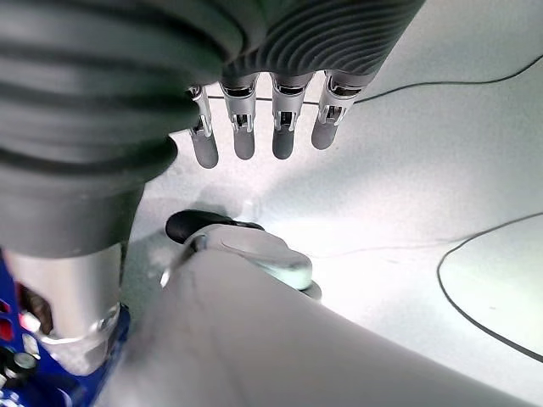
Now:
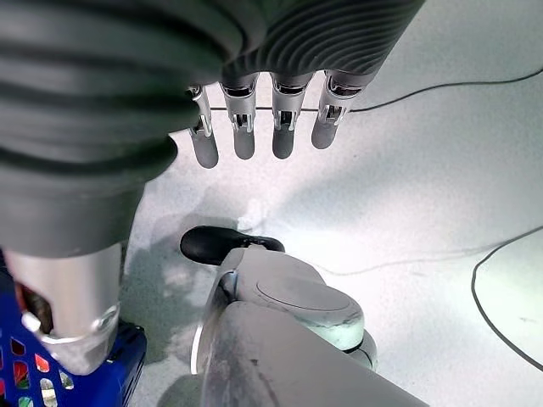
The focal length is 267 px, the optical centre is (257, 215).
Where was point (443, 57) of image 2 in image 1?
[424, 56]
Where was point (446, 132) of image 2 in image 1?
[424, 128]
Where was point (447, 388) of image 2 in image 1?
hidden
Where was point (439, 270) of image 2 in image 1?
[413, 259]
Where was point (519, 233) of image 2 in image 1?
[490, 226]
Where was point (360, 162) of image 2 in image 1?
[341, 153]
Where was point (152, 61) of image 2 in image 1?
on the gripper
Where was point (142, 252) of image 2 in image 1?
hidden
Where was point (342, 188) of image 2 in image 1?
[324, 178]
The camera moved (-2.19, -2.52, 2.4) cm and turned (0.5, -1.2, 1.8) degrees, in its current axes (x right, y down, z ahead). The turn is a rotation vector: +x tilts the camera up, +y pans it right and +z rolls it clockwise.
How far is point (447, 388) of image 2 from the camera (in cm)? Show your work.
Match in image 1: hidden, so can't triangulate
Estimated depth ≈ 56.2 cm
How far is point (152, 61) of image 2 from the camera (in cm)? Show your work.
Match in image 1: it moves with the camera, so can't triangulate
Estimated depth ≈ 3.8 cm
